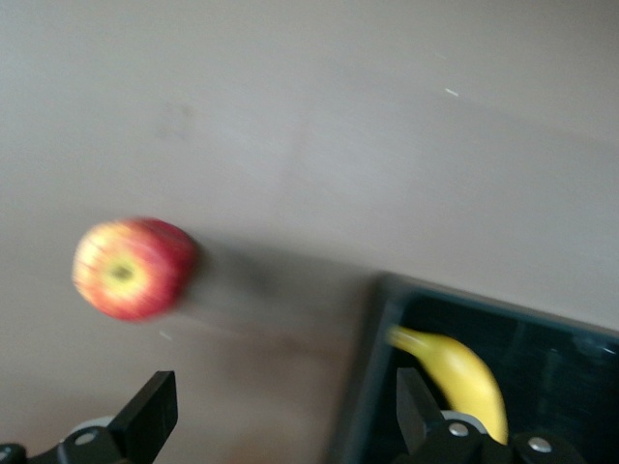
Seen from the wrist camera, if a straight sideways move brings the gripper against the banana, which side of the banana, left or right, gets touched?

left

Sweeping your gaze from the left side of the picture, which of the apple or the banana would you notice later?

the banana

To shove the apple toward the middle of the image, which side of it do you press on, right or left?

left

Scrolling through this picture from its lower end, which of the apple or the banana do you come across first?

the banana

